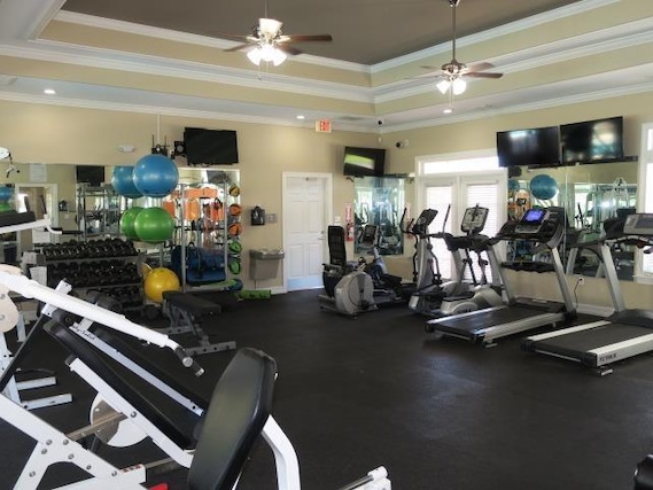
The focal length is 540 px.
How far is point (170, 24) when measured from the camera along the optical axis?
6.44 metres

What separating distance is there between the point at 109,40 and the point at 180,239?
9.48 feet

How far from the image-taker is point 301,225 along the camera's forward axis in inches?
380

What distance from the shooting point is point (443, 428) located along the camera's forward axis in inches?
145

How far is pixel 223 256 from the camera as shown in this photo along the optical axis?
27.2ft

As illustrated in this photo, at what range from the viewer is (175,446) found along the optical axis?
2598mm

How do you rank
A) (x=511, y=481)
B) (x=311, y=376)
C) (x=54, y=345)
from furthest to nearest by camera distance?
(x=54, y=345)
(x=311, y=376)
(x=511, y=481)

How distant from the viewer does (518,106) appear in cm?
797

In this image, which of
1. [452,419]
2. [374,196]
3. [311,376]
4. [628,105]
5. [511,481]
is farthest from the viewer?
[374,196]

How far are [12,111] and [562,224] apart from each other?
7072 mm

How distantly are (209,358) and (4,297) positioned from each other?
280cm

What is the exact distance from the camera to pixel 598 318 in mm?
6960

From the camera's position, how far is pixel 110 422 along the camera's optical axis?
104 inches

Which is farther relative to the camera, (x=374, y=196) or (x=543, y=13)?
(x=374, y=196)

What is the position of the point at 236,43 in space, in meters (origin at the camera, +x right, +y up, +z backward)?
(-1.16, 2.61, -6.94)

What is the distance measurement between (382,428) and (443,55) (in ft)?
18.6

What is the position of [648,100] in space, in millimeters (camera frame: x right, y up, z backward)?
(3951, 1772, -6651)

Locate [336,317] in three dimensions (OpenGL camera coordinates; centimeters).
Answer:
(14, -98, -730)

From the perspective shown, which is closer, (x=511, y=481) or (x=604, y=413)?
(x=511, y=481)

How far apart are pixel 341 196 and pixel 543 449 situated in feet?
23.0

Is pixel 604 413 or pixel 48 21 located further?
pixel 48 21

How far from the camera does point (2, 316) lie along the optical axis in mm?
2706

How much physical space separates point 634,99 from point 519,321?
3227 mm
